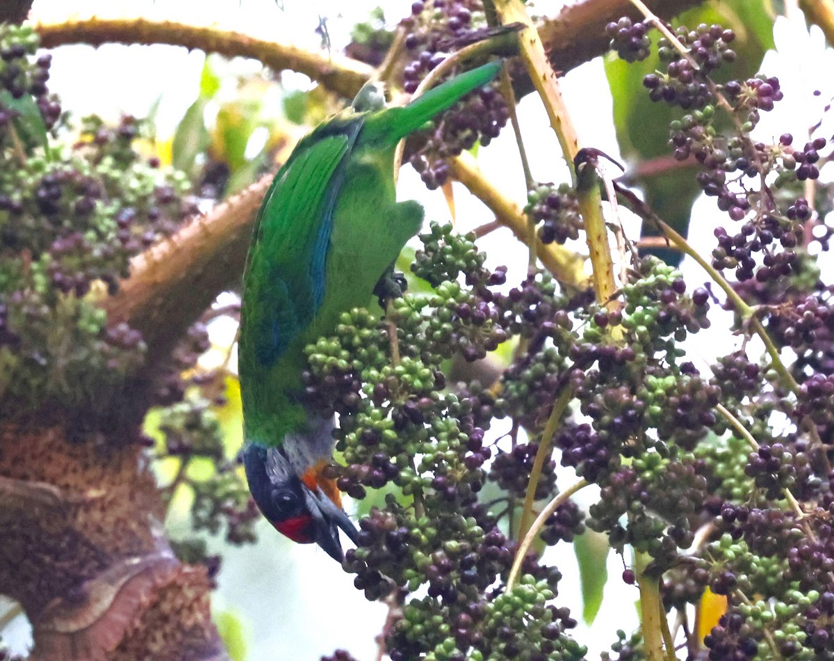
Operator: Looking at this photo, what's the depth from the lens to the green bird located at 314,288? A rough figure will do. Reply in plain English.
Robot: In this image, the depth of the green bird located at 314,288 is roughly 0.52 meters.
